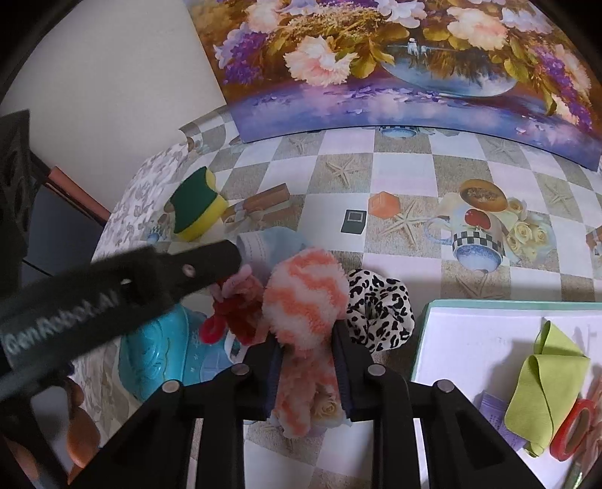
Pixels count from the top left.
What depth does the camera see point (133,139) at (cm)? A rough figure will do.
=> Point (133,139) lies at roughly 48cm from the camera.
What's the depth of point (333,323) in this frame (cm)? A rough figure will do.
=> Point (333,323) appears at a camera distance of 11cm.
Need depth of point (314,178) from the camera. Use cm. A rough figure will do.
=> The z-distance from the camera to point (314,178) is 24cm.
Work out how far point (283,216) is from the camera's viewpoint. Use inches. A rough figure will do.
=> Point (283,216) lies at roughly 9in from the camera.
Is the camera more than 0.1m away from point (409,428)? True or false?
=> false
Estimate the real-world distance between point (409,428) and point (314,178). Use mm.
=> The Euclidean distance from point (409,428) to point (314,178) measures 240mm.
